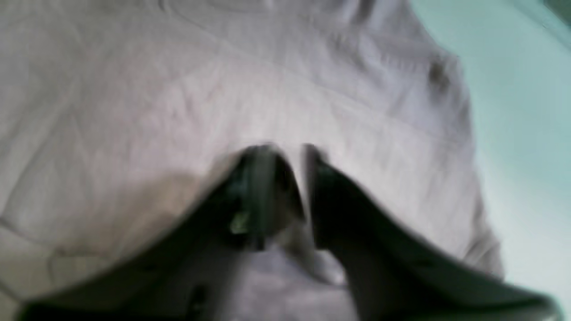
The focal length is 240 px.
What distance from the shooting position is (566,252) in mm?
220

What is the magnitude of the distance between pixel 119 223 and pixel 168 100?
3.43 inches

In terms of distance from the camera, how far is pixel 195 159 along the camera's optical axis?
167 mm

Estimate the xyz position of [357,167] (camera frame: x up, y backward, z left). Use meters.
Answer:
(-0.005, -0.196, -0.057)

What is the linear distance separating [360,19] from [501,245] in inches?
9.38

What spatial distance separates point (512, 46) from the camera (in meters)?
0.283

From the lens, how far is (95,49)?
171 mm

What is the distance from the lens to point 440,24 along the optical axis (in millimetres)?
264

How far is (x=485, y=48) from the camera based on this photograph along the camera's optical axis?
0.886 feet

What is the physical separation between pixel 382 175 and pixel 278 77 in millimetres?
116

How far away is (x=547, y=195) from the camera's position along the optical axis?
0.765 ft

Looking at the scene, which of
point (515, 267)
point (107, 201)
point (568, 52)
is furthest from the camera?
point (568, 52)

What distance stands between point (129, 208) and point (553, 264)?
34.7 cm

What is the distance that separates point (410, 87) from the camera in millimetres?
232

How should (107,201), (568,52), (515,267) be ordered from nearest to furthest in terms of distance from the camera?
(107,201)
(515,267)
(568,52)

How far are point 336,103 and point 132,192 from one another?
0.164m

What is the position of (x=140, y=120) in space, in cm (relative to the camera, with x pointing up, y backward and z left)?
(2.7, -16.5, 9.9)

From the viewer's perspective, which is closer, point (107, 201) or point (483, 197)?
point (107, 201)

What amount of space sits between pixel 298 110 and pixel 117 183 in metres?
0.135

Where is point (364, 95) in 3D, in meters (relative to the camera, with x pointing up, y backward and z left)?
(0.058, -0.216, -0.069)

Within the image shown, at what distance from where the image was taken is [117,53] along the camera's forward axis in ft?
0.571
